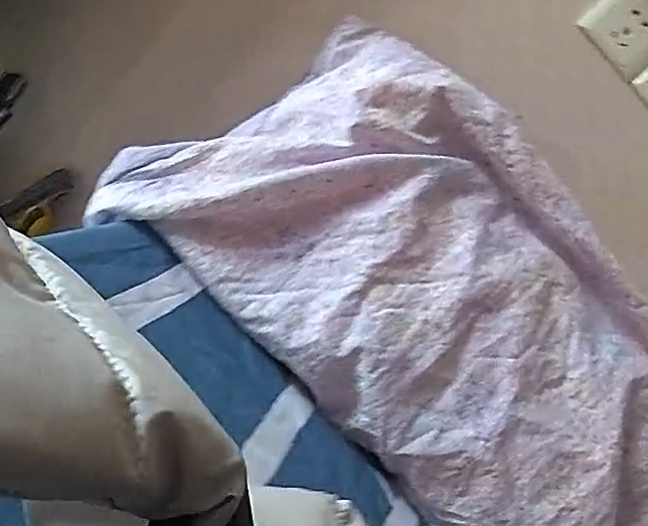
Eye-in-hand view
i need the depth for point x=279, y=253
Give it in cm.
50.7
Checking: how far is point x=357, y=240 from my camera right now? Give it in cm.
50.6
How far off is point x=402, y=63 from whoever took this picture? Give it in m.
0.571
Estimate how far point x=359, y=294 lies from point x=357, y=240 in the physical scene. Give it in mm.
46
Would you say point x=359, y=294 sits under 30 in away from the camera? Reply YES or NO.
YES
